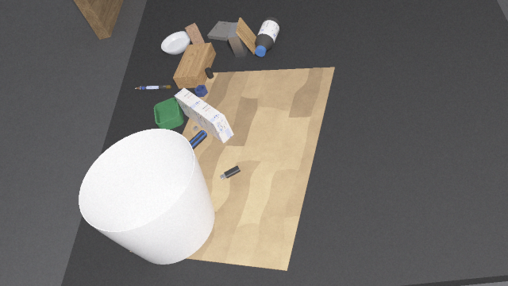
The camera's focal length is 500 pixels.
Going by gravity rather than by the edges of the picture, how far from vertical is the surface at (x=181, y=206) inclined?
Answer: 5 degrees
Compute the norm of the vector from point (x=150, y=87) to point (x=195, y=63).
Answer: 16.2 cm
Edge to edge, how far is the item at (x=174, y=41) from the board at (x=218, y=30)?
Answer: 5.5 cm
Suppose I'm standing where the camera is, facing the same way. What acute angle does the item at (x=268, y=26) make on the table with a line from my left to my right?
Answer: 72 degrees
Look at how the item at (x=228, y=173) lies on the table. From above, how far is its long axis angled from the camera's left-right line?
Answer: 22 degrees
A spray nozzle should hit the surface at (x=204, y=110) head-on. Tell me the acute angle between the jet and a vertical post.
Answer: 1 degree
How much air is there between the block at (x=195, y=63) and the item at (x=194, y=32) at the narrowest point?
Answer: 3.5 cm
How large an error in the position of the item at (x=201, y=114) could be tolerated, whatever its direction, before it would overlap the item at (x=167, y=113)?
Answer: 0.7 cm
